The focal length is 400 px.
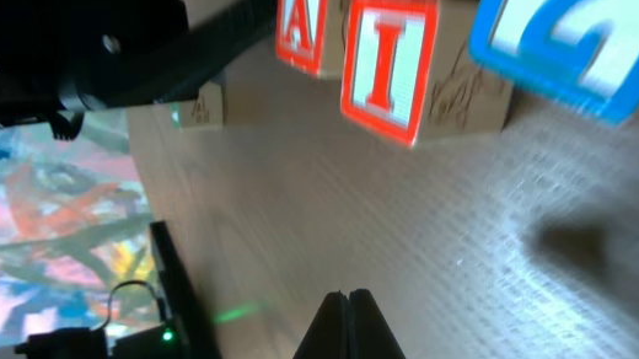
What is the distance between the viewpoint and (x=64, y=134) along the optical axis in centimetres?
17.1

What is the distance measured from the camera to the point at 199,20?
0.297m

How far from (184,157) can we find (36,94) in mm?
275

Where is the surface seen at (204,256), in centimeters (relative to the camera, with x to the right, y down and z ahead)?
(-11.3, 7.6, 40.4)

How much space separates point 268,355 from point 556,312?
227mm

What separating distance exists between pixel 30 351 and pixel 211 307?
0.167 meters

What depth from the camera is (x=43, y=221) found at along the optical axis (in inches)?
42.50

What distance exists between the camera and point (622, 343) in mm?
78

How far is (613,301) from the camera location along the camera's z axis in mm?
78

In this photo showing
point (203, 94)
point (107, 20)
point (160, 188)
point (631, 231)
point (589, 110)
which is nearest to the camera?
point (589, 110)

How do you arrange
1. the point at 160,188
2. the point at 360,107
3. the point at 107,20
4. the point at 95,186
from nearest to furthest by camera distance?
1. the point at 360,107
2. the point at 107,20
3. the point at 160,188
4. the point at 95,186

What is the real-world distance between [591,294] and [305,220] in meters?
0.131

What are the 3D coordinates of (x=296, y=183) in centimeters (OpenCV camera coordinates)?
(-1.1, 0.2, 19.8)

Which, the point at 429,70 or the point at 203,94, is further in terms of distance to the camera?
the point at 203,94

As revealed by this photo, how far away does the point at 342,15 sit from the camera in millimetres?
106

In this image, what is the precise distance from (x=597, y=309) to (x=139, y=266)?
1338 mm

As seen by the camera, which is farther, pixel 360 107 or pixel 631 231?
pixel 360 107

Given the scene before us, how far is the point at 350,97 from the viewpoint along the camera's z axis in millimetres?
97

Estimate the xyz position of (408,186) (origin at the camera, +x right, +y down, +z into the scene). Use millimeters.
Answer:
(29, 2, 128)

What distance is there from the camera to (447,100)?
8.0 cm

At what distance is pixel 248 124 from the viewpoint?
242 millimetres

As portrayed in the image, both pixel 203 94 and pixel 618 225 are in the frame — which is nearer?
pixel 618 225

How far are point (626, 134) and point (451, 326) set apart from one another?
0.074m
